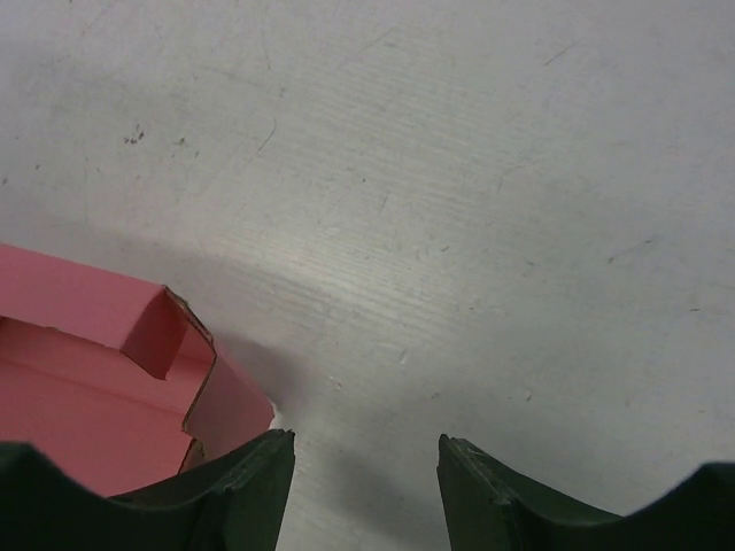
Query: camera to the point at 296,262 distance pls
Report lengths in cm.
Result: 20.6 centimetres
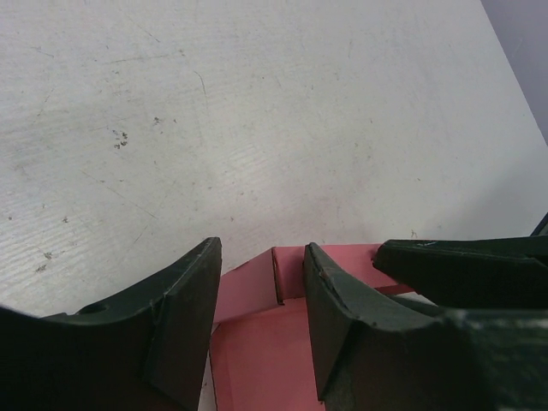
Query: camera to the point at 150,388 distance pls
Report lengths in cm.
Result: 7.0 centimetres
